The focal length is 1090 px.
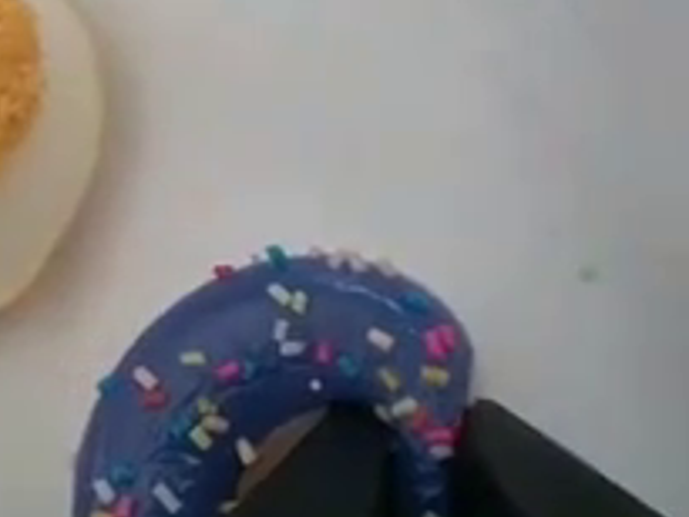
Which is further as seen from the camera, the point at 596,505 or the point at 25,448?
the point at 25,448

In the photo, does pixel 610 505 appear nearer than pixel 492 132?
Yes

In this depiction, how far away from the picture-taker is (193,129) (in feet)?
0.448

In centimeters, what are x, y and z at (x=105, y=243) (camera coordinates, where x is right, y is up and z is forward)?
(-3.0, 0.2, 13.4)

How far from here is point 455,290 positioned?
0.129 metres

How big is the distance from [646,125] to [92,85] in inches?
2.59

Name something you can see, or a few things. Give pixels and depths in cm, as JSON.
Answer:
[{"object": "purple sprinkled mini donut", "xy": [243, 421], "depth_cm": 10.2}]

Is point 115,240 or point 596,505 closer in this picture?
point 596,505

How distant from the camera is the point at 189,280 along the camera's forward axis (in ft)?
0.433

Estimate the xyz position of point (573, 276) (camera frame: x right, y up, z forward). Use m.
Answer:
(0.026, -0.002, 0.127)

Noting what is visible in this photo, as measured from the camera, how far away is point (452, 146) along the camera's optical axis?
5.22 inches

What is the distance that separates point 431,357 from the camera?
0.104 m

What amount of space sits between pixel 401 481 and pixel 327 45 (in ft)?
0.206

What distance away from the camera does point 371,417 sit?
0.325 feet

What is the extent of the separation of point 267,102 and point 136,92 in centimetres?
1.7

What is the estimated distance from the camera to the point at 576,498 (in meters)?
0.081

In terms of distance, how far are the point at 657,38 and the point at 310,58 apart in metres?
0.041

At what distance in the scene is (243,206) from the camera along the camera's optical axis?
0.439ft
